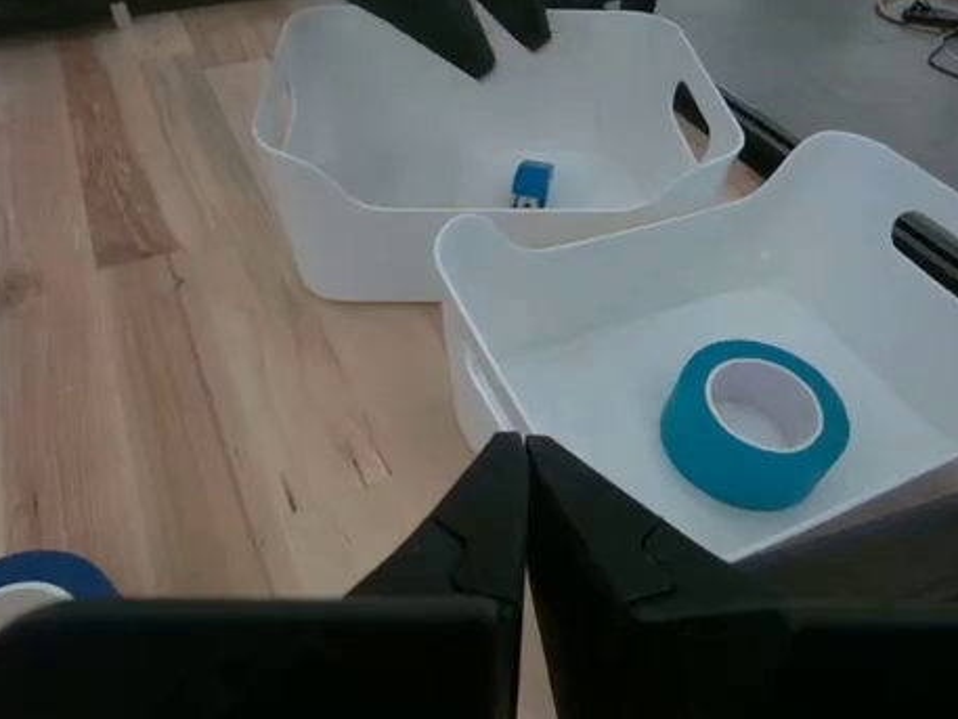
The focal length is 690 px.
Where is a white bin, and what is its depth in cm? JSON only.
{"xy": [397, 141], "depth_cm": 38.8}
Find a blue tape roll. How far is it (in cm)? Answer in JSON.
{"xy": [51, 569], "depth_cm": 20.6}
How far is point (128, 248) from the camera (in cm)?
34.0
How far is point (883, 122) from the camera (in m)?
2.326
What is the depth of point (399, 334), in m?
0.306
